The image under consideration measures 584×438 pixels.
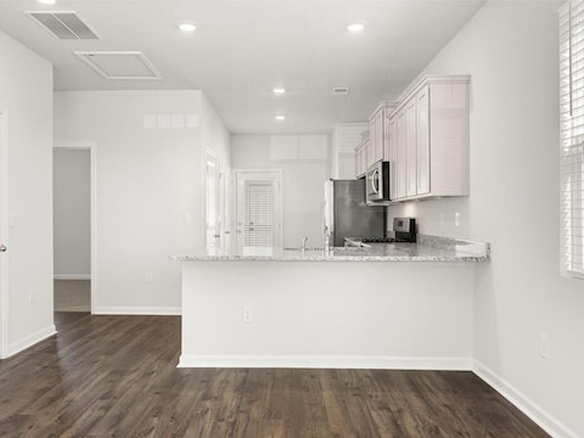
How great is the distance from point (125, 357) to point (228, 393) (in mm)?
1225

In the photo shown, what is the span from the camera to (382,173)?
15.8 feet

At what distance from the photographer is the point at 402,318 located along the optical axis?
352 cm

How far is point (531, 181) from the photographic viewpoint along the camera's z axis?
2.68m

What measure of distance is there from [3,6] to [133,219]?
2.70m

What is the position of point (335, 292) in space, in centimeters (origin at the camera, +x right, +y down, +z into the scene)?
(32, 55, 353)

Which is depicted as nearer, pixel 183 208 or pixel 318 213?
pixel 183 208

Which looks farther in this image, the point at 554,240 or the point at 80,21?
the point at 80,21

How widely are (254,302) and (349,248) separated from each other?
38.6 inches

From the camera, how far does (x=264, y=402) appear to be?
113 inches

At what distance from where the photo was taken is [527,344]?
2754 mm

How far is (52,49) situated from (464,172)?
3687mm

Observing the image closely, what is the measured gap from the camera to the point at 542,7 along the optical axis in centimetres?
257

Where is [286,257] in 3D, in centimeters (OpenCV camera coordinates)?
(-4, 27, 329)

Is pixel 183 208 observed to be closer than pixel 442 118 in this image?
No

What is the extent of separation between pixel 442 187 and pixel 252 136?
17.2 ft

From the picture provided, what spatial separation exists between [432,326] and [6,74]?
398cm

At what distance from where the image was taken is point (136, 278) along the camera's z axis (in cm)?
551

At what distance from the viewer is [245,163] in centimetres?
832

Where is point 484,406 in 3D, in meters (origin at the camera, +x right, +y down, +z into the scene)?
(1.14, 1.11, 2.83)

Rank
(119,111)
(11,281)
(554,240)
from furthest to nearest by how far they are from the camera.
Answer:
1. (119,111)
2. (11,281)
3. (554,240)

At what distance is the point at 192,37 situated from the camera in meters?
3.86

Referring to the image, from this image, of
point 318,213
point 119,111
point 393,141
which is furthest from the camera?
point 318,213
